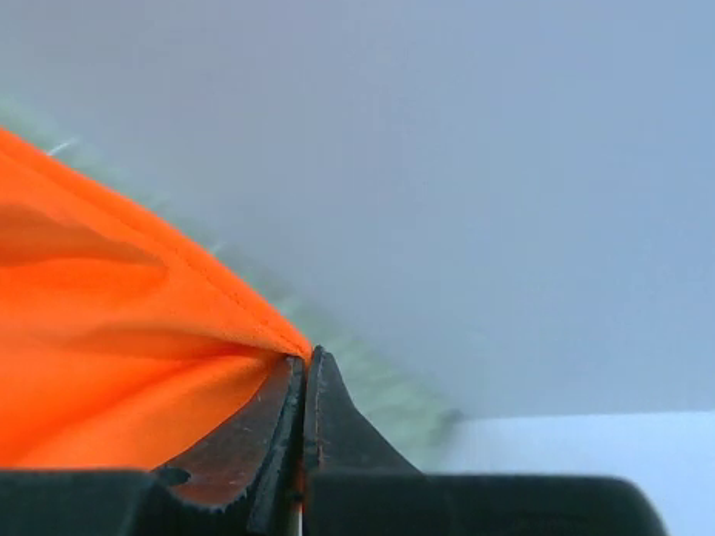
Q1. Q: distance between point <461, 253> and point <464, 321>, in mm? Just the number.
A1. 104

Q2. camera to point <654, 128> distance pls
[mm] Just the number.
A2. 315

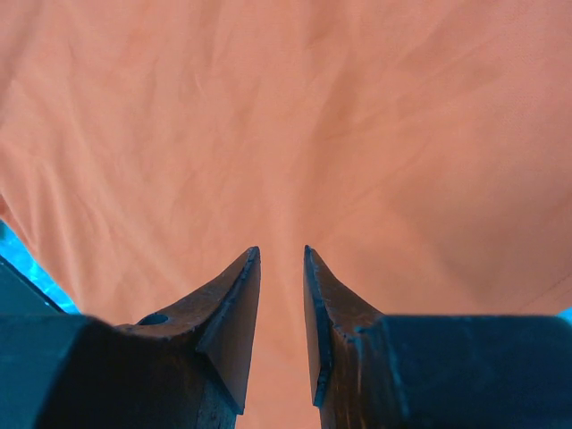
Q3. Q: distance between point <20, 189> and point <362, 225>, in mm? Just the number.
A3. 319

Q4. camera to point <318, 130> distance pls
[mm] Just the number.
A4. 226

